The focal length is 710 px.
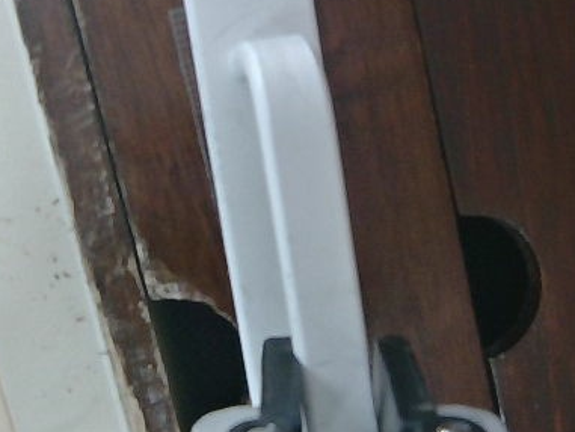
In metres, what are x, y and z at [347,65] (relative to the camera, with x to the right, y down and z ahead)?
(0.015, -0.037, 0.174)

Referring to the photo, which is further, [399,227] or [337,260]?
[399,227]

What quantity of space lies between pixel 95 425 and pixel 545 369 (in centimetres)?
11.7

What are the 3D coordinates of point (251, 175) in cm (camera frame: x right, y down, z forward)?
(-0.8, -0.9, 15.7)

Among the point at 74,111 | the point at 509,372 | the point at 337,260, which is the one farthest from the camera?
the point at 509,372

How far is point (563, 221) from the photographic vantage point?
185 millimetres

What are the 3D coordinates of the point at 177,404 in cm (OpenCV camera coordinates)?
(-2.7, 4.6, 17.7)

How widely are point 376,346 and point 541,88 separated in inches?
3.25

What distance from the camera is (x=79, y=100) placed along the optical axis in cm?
16.7

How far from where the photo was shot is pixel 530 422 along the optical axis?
0.623 feet

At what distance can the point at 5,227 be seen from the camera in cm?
17.1

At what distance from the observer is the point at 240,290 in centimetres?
16.0

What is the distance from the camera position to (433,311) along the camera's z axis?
183 millimetres

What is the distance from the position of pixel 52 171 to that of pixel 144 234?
1.06 inches

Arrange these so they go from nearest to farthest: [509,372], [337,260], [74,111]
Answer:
[337,260]
[74,111]
[509,372]

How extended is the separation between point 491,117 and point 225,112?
70 millimetres

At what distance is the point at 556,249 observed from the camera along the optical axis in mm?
186

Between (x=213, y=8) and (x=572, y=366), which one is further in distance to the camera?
(x=572, y=366)

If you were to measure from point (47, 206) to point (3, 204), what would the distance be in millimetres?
10

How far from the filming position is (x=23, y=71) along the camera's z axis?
6.59 inches

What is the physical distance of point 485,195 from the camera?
18.2 cm

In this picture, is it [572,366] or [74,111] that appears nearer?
[74,111]

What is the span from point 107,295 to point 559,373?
0.391 feet
